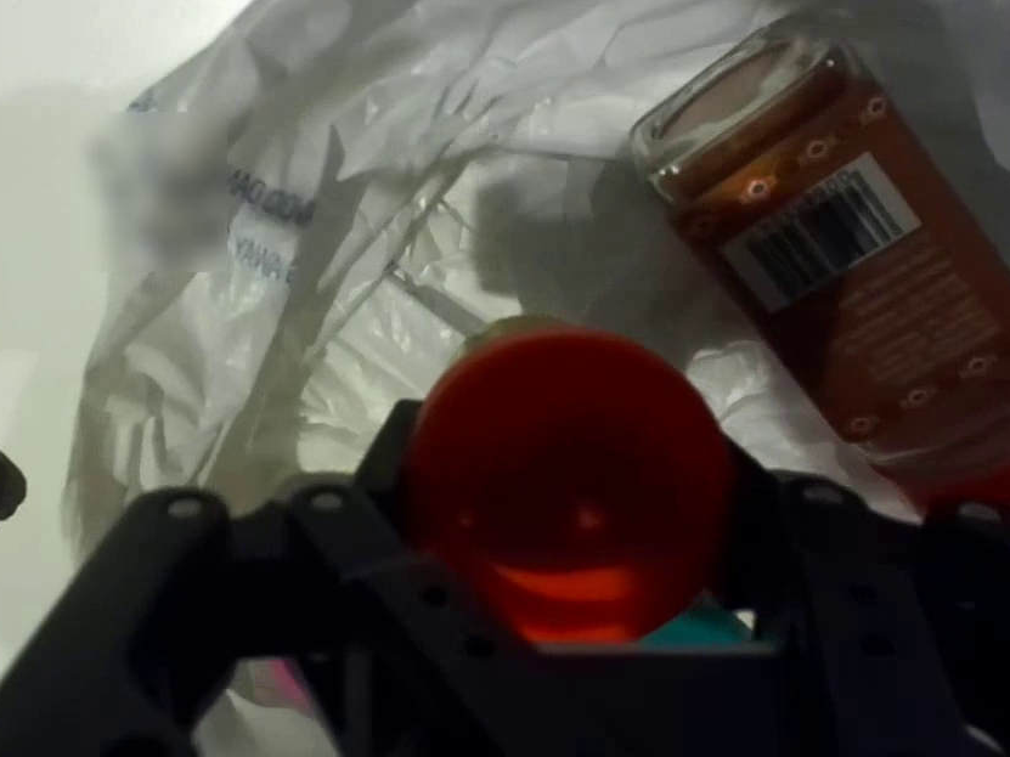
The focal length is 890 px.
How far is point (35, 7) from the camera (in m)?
0.223
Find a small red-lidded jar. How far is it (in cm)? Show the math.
Location: (566, 465)
Edges: (447, 372), (702, 595)
Size in the image = √((702 − 447)² + (595 − 372)²) = 339 px
Real size ≈ 5.2 cm
Depth = focal length × real size / size in the image = 890 × 5.2 / 339 = 13.7 cm
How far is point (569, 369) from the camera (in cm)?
13.9
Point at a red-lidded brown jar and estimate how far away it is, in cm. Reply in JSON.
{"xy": [870, 283], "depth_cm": 16.5}
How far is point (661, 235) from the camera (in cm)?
20.5
